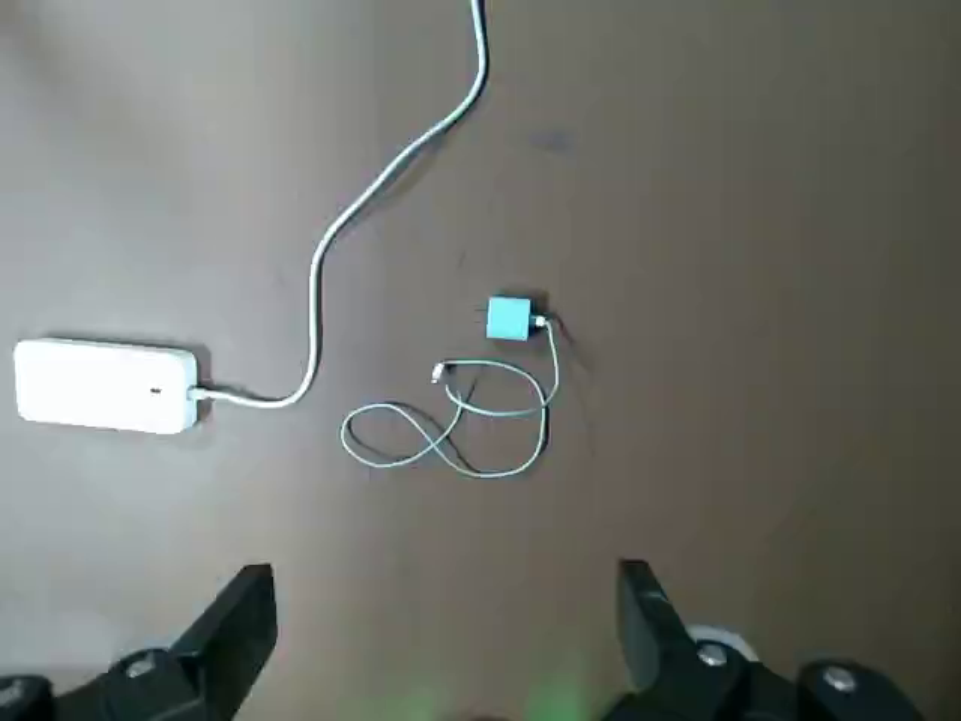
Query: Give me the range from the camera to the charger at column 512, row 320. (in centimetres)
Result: Maybe 59.1 cm.
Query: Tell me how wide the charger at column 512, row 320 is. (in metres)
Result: Around 0.049 m, I'd say.
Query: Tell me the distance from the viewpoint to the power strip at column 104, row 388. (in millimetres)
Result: I'd say 612 mm.
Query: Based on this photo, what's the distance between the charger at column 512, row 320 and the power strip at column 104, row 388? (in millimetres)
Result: It's about 438 mm.
